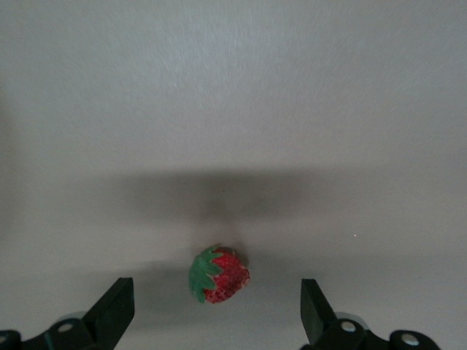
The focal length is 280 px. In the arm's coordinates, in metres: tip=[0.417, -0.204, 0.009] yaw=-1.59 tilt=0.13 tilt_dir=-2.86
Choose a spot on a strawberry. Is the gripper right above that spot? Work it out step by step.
Strawberry: at (219, 275)
Going straight down, the gripper lands at: (218, 285)
Offset right in the image ≈ 0.001 m
Offset up in the image ≈ 0.009 m
Image right, in the arm's axes = (cos(yaw), sin(yaw)) = (cos(-1.59), sin(-1.59)) = (-0.019, -1.000)
Image up, in the arm's axes = (-sin(yaw), cos(yaw)) = (1.000, -0.019)
Move = offset right × image right + offset up × image up = 0.001 × (-0.019, -1.000) + 0.009 × (1.000, -0.019) = (0.009, -0.001) m
Target = tip + move = (0.417, -0.204) + (0.009, -0.001) = (0.426, -0.205) m
Distance to move = √(0.009² + (-0.001)²) = 0.009 m
Lined up (within 0.02 m)? 0.009 < 0.02, so yes
